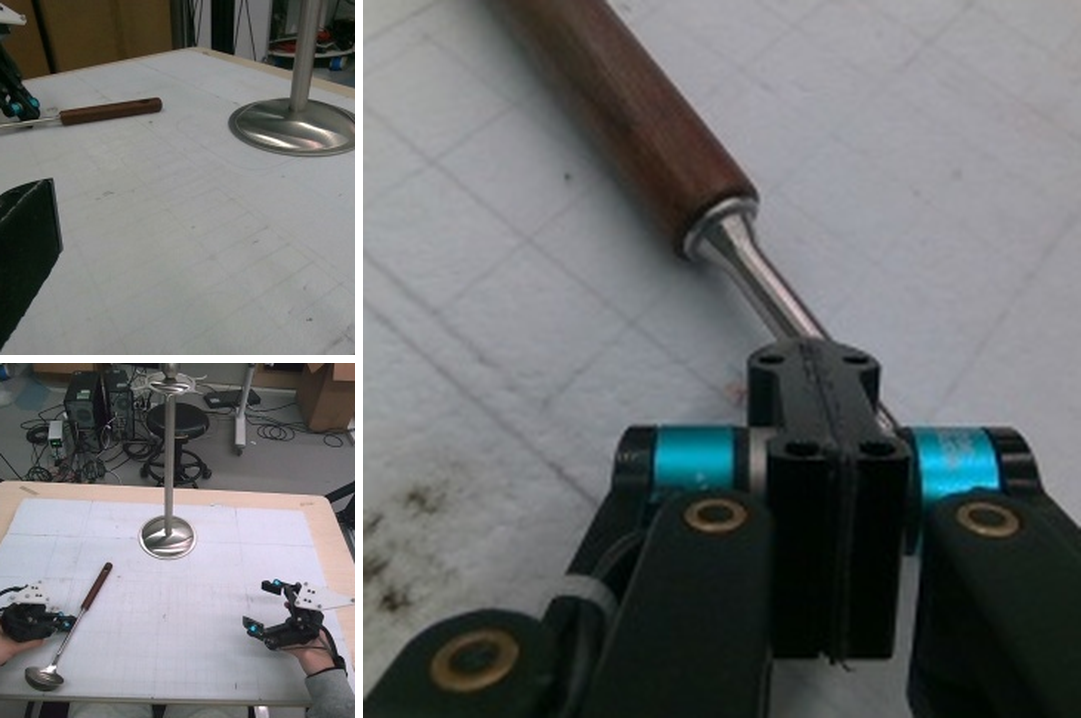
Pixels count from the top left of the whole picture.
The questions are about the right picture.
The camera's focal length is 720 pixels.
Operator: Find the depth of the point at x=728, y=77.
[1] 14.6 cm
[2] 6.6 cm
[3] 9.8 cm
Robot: [1] 14.6 cm
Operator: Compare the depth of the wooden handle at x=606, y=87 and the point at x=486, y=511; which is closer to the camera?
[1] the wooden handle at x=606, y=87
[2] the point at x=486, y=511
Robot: [2] the point at x=486, y=511
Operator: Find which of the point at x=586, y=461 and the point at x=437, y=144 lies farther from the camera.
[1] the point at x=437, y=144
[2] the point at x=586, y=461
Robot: [1] the point at x=437, y=144
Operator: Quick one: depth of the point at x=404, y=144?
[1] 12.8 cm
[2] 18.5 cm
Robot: [1] 12.8 cm
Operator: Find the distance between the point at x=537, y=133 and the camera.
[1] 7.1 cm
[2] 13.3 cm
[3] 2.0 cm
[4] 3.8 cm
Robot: [2] 13.3 cm
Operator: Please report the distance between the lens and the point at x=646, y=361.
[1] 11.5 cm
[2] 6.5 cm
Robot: [1] 11.5 cm
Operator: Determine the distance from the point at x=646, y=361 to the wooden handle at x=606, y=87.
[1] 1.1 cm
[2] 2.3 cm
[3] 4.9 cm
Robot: [3] 4.9 cm
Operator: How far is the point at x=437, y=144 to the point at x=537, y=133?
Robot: 1.7 cm
